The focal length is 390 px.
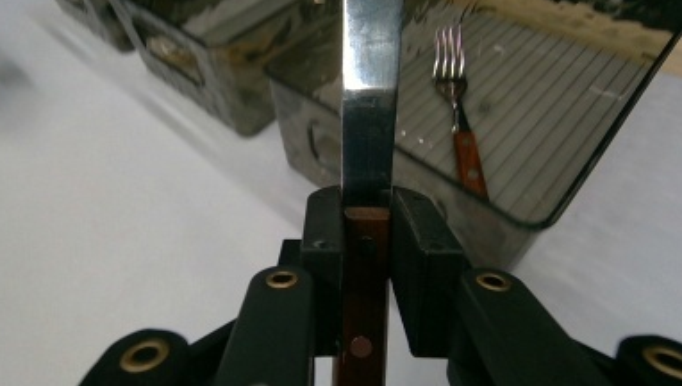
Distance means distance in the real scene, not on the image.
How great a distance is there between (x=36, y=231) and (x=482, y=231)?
0.886 feet

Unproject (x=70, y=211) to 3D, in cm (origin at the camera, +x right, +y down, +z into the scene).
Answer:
(-18.1, 1.3, 25.2)

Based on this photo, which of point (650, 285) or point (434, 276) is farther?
point (650, 285)

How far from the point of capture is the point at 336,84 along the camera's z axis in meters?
0.258

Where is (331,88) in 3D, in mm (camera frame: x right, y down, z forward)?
(-7, -69, 254)

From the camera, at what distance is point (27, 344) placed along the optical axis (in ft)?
0.657

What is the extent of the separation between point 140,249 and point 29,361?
7.6 centimetres

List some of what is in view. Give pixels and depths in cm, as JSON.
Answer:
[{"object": "knife", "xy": [368, 92], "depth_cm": 8.8}]

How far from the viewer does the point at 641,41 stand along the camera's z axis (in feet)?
0.979

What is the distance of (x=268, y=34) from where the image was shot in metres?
0.240

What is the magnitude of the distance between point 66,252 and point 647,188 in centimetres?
35.3

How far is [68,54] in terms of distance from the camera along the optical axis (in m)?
0.372

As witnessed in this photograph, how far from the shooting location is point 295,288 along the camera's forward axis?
6.5cm

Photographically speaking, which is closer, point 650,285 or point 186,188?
point 650,285

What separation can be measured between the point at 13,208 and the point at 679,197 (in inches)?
16.63

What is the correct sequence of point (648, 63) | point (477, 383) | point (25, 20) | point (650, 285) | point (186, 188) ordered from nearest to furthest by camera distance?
point (477, 383), point (650, 285), point (186, 188), point (648, 63), point (25, 20)

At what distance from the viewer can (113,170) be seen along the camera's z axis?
0.271 metres

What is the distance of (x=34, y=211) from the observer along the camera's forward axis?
0.255 meters
